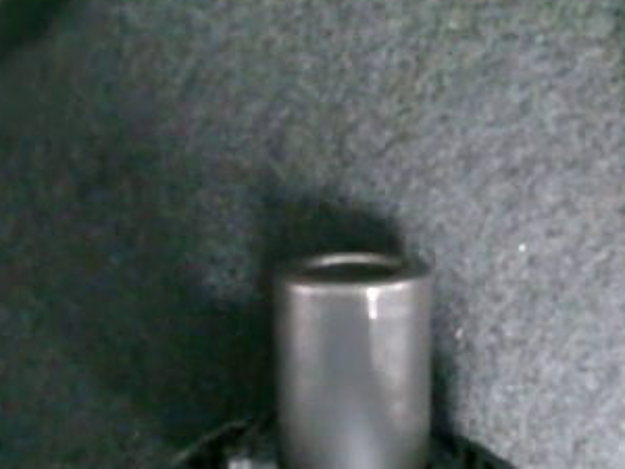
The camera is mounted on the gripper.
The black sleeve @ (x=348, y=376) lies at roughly 4 in from the camera.
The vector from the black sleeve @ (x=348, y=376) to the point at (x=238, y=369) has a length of 1 in.
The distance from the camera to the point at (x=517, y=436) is 5 in.
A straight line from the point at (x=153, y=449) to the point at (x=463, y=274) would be 2 in long.
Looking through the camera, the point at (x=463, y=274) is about 5 in away.
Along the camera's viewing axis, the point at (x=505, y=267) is 5 in out.
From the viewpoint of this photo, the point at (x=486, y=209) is 5 in away.
